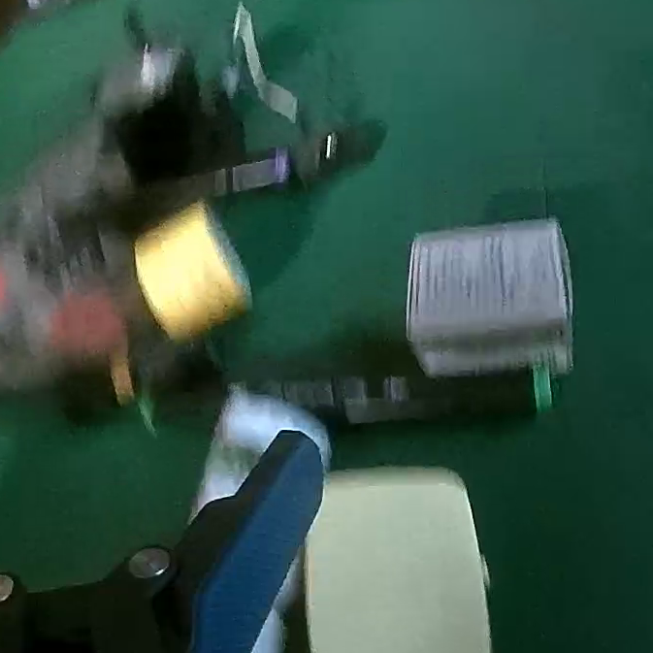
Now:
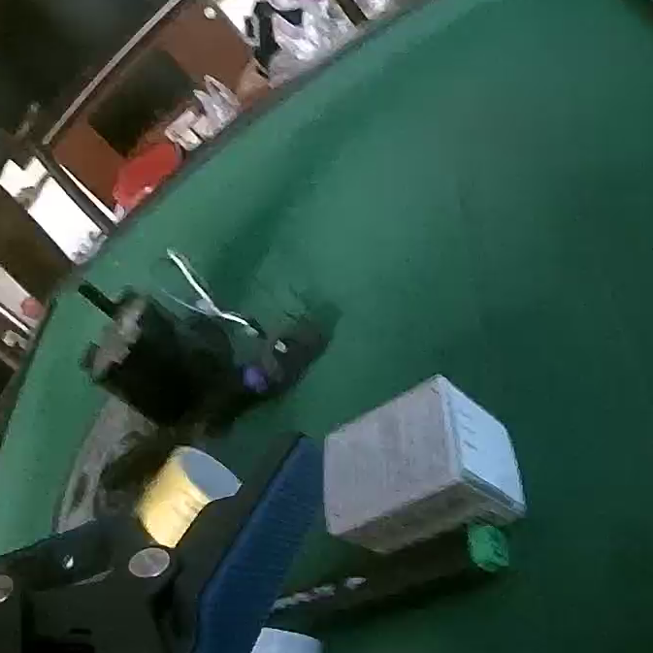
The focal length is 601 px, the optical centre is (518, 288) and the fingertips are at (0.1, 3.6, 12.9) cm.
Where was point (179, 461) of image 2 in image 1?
[202, 227]
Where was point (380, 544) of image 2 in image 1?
[439, 358]
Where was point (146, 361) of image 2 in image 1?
[159, 117]
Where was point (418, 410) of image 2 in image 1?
[527, 244]
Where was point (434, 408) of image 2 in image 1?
[544, 247]
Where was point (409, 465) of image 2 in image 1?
[513, 289]
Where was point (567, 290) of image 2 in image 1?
[613, 183]
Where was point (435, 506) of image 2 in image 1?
[523, 333]
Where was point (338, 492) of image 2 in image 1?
[426, 296]
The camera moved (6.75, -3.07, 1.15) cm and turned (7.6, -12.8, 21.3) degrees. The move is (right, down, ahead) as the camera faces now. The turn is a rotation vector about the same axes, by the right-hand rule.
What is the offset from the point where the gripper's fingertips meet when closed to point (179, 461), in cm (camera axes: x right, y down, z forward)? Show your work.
Same point in image 1: (202, 227)
Lens distortion: too large to triangulate
Estimated depth ≈ 20.2 cm
Right of the camera ≈ -13.3 cm
Down from the camera ≈ 6.8 cm
Offset = (right, down, depth) − fingertips = (-13.3, 6.8, 20.2) − (0.1, 3.6, 12.9) = (-13.4, 3.2, 7.3) cm
Is that point where the fingertips would close? no
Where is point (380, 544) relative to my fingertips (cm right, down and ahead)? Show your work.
Same point in image 1: (439, 358)
Lens distortion: noticeable, but triangulation still works here
With the camera's turn undone = (439, 358) rotated by (-7.6, 12.8, -21.3) degrees = (617, 439)
Parallax in x = 617 − 380 = 237 px
Pixels from centre = 617 − 518 = 99 px
Depth = (focal length × move right − pixels from centre × move ahead) ÷ parallax = (601 × 6.75 − 99 × 1.15) ÷ 237 = (4056.75 − 113.85) ÷ 237 = 3942.9 ÷ 237 = 16.6 cm
Right of the camera ≈ -4.2 cm
Down from the camera ≈ 7.8 cm
Offset = (right, down, depth) − fingertips = (-4.2, 7.8, 16.6) − (0.1, 3.6, 12.9) = (-4.3, 4.2, 3.7) cm
Is that point where the fingertips would close? no
